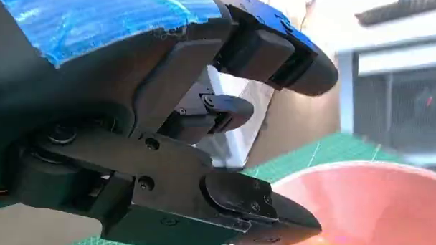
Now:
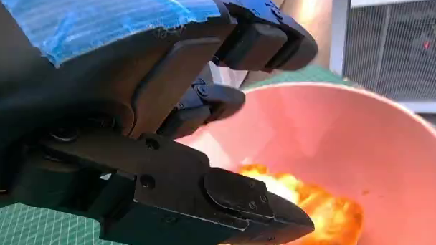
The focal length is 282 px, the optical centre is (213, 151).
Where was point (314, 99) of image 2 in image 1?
[368, 175]
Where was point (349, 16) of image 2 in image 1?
[354, 79]
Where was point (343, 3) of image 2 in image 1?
[348, 69]
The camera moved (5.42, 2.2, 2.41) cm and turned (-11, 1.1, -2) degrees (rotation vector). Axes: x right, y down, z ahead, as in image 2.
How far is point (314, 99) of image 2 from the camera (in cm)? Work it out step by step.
Same point in image 1: (368, 175)
Lens distortion: small
Corrected for the turn = (368, 175) rotated by (11, -1.1, 2) degrees = (361, 126)
Parallax in x = 361 - 314 = 47 px
Pixels from centre = 361 - 213 = 148 px
Depth = (focal length * move right - pixels from centre * move ahead) / parallax = (282 * 5.42 - 148 * 2.41) / 47 = (1528.44 - 356.68) / 47 = 1171.76 / 47 = 24.9 cm
